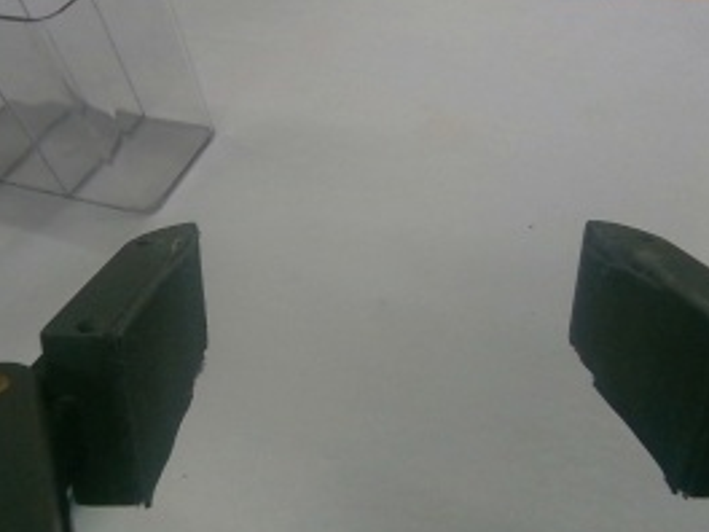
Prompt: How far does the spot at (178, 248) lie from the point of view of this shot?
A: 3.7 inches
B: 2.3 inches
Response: A

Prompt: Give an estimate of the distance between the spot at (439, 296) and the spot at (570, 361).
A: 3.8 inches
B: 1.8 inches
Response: B

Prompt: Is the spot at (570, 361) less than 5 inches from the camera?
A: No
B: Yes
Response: A

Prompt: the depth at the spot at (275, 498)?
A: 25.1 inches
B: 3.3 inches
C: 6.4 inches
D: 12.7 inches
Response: C

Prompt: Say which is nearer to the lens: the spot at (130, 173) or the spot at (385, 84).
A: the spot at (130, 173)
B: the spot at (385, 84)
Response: A

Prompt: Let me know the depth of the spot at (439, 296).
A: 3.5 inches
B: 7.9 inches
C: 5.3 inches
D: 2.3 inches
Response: B

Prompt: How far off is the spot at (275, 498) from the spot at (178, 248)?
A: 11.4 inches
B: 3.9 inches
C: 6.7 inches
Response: B

